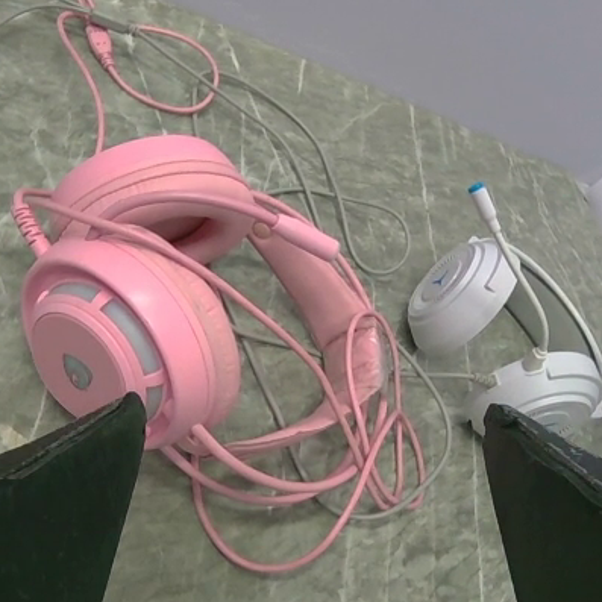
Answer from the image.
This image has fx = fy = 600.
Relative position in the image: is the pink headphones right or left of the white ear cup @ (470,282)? left
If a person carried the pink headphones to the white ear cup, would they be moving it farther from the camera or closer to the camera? farther
